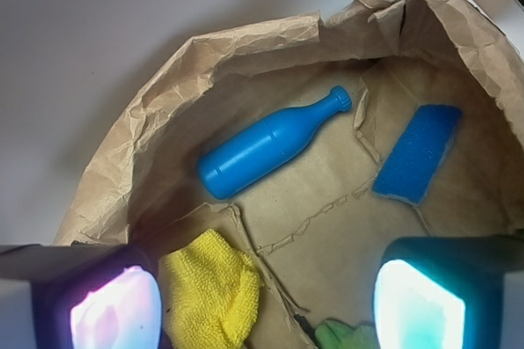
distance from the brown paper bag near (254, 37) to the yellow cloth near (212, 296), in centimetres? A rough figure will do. 15
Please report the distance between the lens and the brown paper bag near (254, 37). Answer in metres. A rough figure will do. 0.13
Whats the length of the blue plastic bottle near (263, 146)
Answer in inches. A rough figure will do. 4
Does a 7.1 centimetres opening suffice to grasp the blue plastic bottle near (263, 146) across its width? Yes.
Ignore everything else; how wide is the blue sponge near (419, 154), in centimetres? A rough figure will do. 3
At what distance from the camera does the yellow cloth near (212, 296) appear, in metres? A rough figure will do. 0.18
